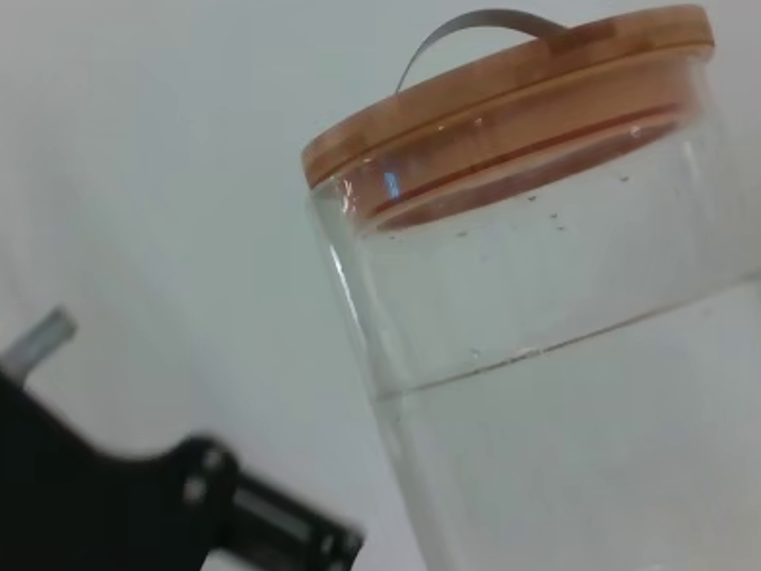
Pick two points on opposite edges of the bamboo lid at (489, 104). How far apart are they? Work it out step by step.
True size: about 13.8 cm
Endpoints: (302, 167), (709, 31)
Apparent size = sqrt((709 - 302)^2 + (167 - 31)^2) = 429 px
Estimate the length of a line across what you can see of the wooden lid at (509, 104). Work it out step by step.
True size: about 3.1 cm
Endpoints: (491, 54), (526, 151)
Apparent size = sqrt((526 - 491)^2 + (151 - 54)^2) = 103 px
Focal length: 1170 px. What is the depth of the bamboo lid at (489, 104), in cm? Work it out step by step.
Depth = focal length * true size / apparent size = 1170 * 13.8 / 429 = 37.6 cm
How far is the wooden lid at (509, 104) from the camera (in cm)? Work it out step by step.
Depth = focal length * true size / apparent size = 1170 * 3.1 / 103 = 35.2 cm
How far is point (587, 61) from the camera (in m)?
0.35
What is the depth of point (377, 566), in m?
0.79
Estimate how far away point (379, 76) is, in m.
0.69
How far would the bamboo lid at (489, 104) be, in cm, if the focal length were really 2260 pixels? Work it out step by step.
Depth = focal length * true size / apparent size = 2260 * 13.8 / 429 = 72.7 cm
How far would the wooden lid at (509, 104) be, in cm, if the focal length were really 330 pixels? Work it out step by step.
Depth = focal length * true size / apparent size = 330 * 3.1 / 103 = 9.9 cm
